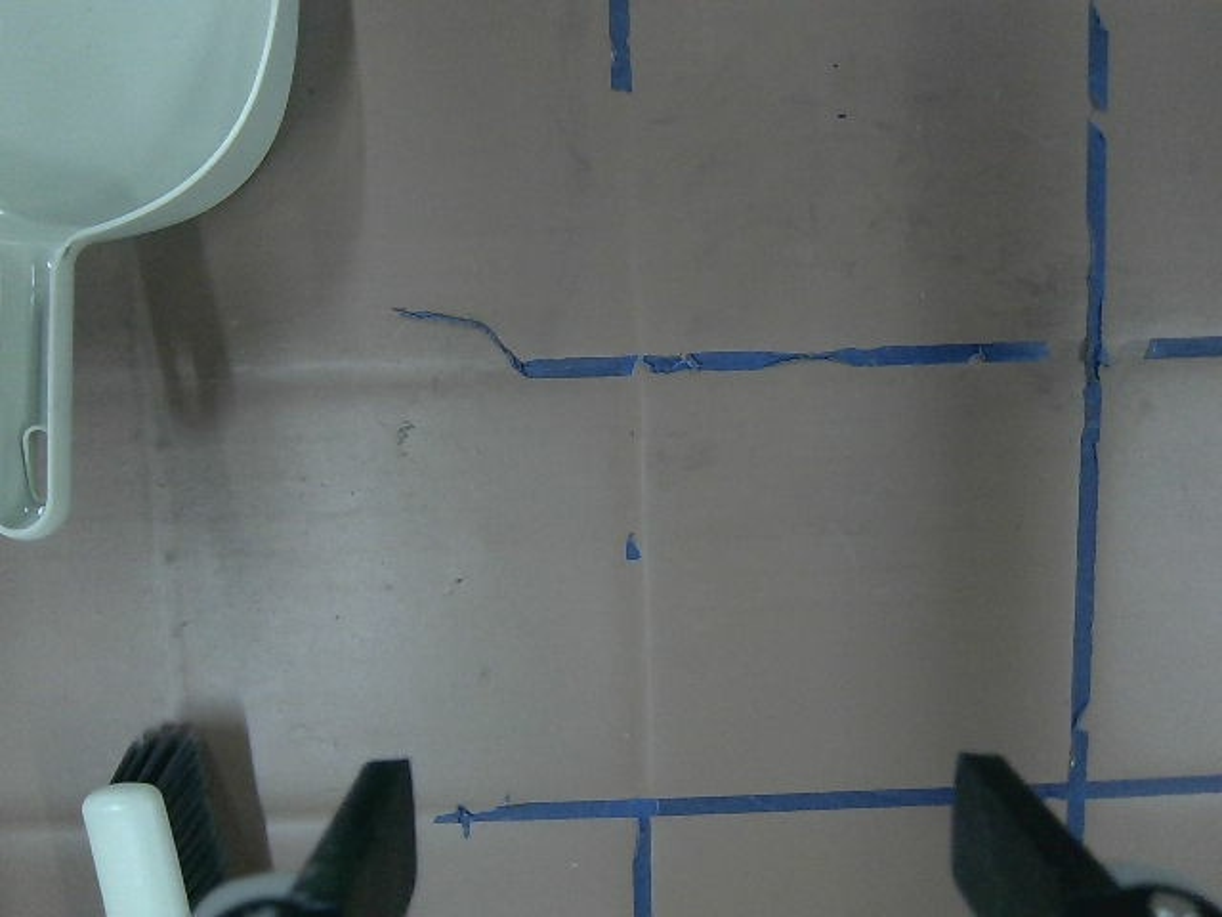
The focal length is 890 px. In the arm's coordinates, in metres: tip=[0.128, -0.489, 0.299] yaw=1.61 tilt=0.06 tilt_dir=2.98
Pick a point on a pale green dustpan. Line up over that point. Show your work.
Pale green dustpan: pixel (142, 106)
Spot straight below the gripper: (633, 538)
Offset right in the picture ≈ -0.237 m
Offset up in the picture ≈ 0.224 m
Picture right, in the arm's axes = (cos(yaw), sin(yaw)) = (cos(1.61), sin(1.61)) = (-0.039, 0.999)
Picture up, in the arm's axes = (-sin(yaw), cos(yaw)) = (-0.999, -0.039)
Move = offset right × picture right + offset up × picture up = -0.237 × (-0.039, 0.999) + 0.224 × (-0.999, -0.039) = (-0.215, -0.245) m
New position = tip + move = (0.128, -0.489) + (-0.215, -0.245) = (-0.087, -0.734) m
Distance to move = √((-0.215)² + (-0.245)²) = 0.326 m
Lined up before moving (within 0.02 m)? 0.326 ≥ 0.02, so no
